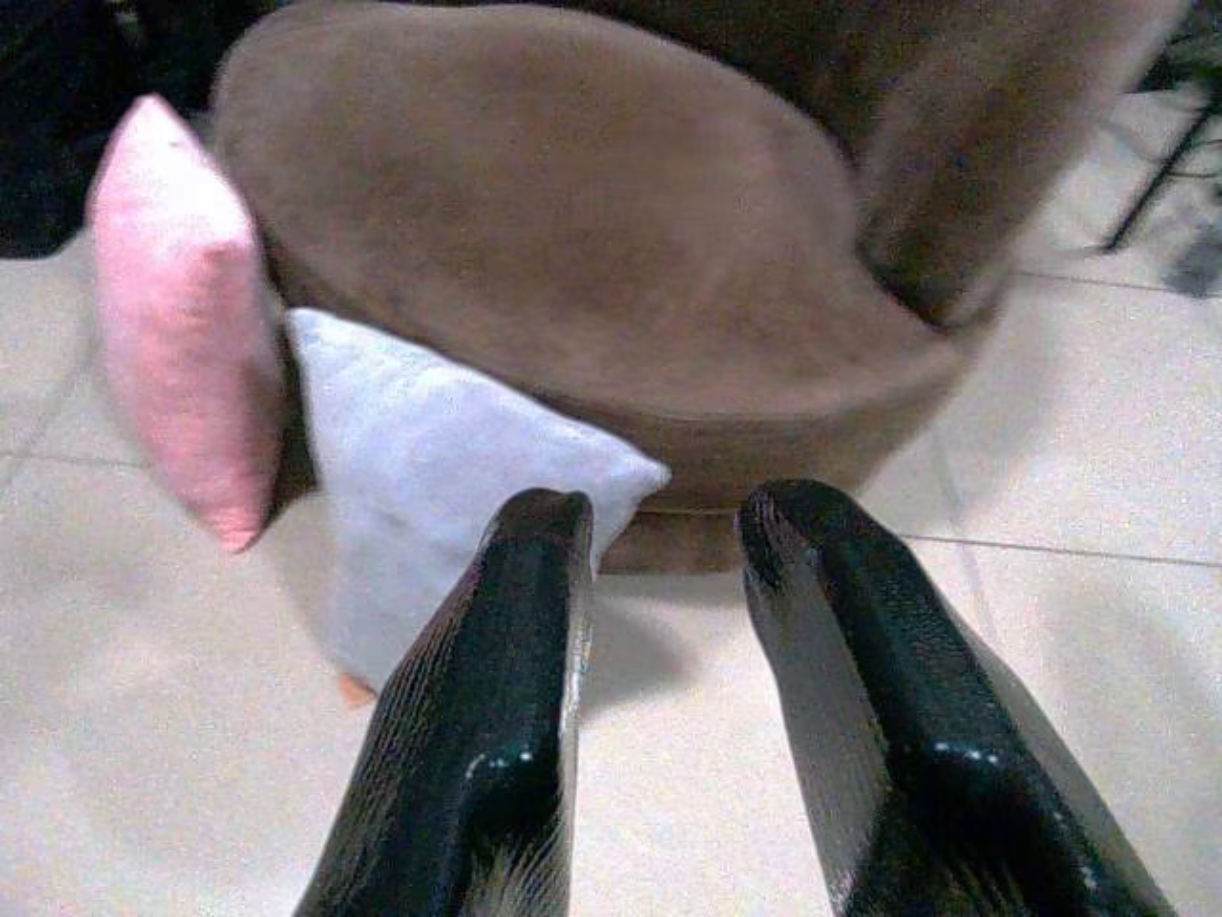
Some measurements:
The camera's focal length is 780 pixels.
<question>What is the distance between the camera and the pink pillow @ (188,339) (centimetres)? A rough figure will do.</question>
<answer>That's 67 cm.</answer>
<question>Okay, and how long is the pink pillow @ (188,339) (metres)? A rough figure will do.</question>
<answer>0.46 m, roughly.</answer>
